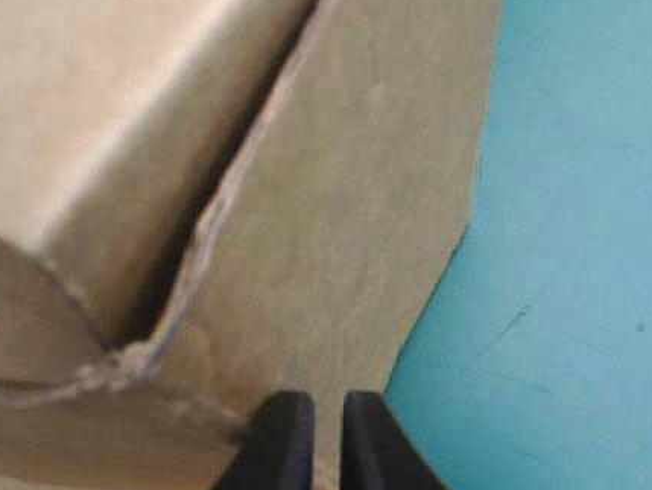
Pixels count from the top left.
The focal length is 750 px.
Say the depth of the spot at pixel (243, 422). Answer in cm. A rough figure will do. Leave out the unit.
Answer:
12
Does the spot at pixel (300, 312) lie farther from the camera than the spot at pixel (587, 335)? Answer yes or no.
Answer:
No.
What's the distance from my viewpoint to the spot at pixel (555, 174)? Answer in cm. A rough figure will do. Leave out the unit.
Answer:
27
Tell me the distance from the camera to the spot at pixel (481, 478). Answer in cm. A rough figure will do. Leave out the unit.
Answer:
25
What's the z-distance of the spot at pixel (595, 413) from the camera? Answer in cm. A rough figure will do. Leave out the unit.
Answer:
25
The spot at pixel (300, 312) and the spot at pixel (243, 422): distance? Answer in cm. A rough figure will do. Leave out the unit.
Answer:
2
